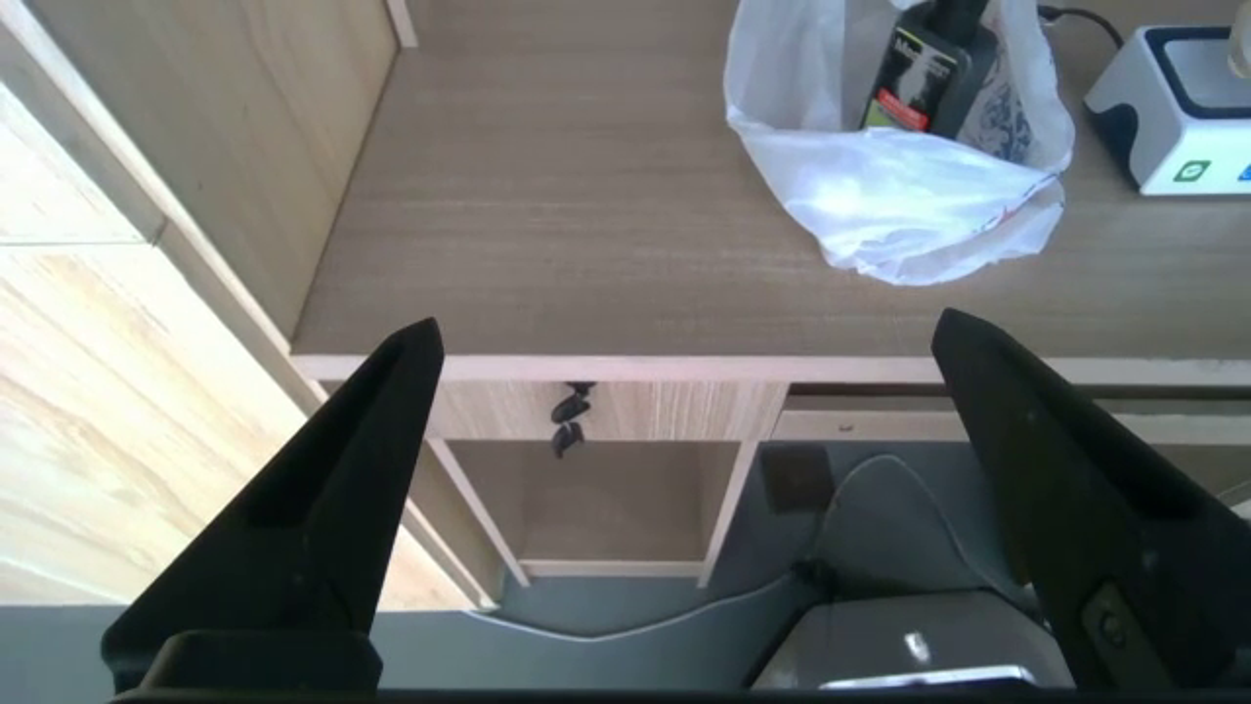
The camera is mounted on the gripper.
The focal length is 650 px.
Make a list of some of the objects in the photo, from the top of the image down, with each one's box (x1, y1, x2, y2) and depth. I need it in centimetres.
white plastic bag: [723, 0, 1075, 286]; 37.9 cm
black bottle: [862, 0, 997, 139]; 40.3 cm

